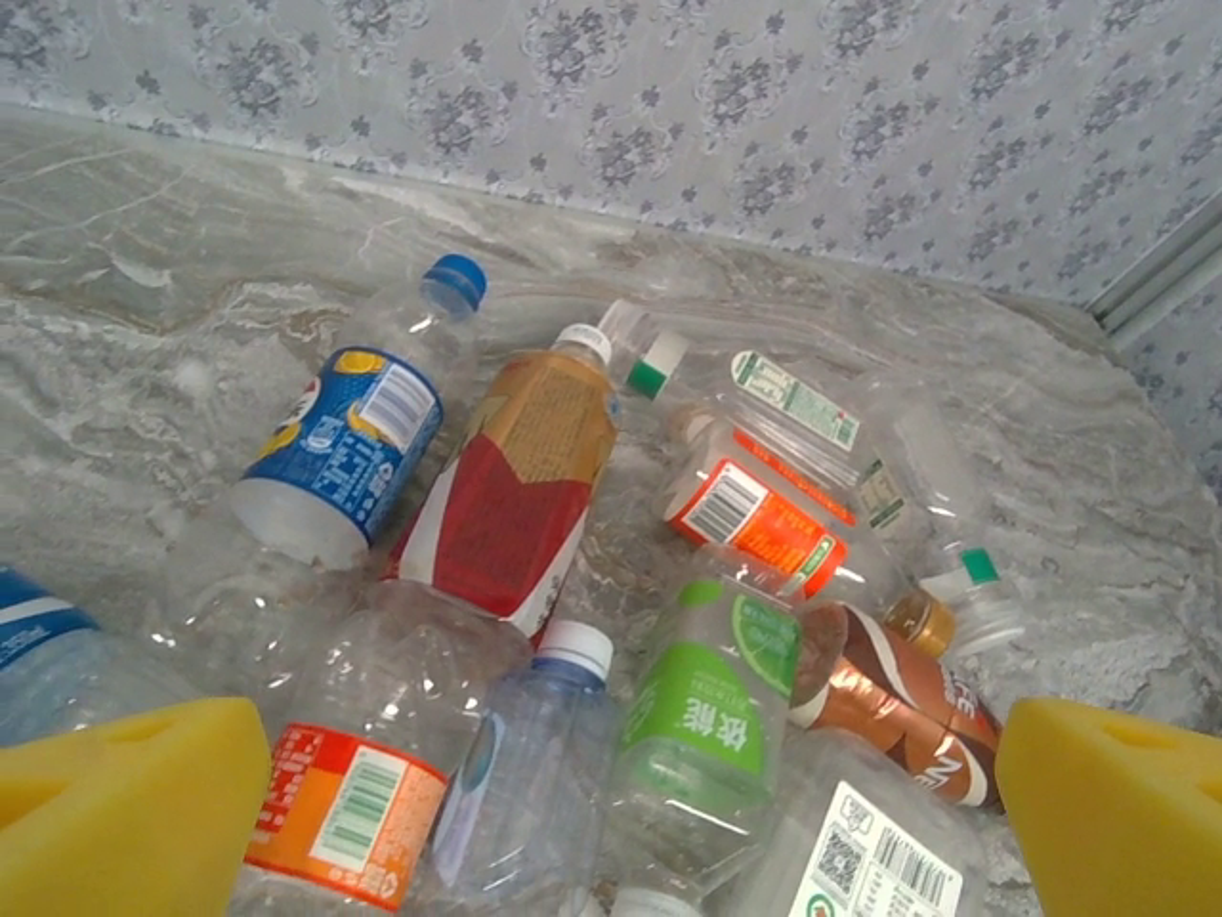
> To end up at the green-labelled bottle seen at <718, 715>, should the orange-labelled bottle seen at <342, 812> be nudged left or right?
Right
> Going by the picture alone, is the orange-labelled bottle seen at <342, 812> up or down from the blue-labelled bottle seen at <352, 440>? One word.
Down
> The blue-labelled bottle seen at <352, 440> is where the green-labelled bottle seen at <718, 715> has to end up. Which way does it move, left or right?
Left
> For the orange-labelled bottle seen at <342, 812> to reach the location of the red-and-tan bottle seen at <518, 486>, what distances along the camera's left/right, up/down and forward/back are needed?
Right by 42 millimeters, up by 95 millimeters, forward by 78 millimeters
